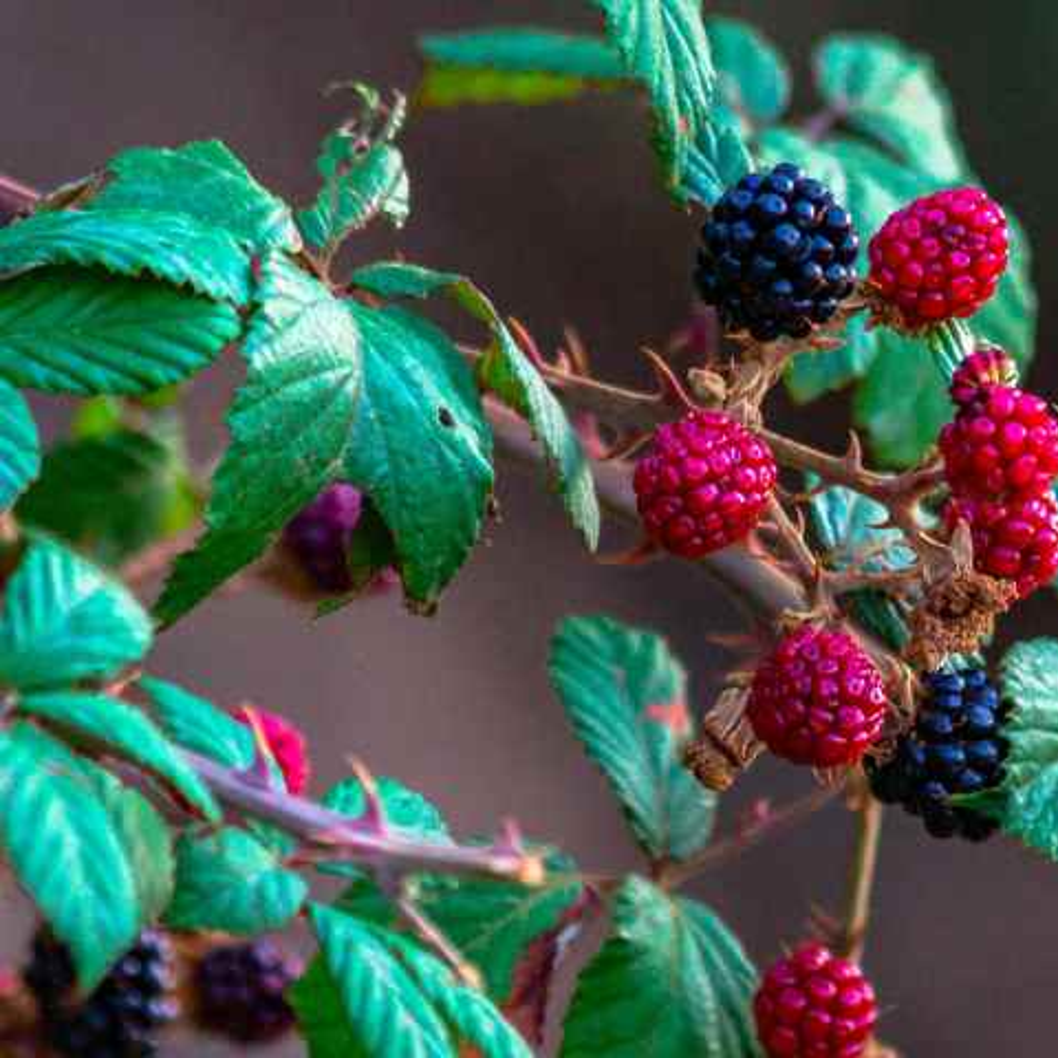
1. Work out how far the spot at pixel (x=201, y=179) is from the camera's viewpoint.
32.4 centimeters
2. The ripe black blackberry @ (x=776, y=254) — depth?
32.0 centimeters
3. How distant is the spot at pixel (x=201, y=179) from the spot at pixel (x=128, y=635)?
5.5 centimeters
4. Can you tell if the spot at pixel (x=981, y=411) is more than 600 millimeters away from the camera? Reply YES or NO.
NO
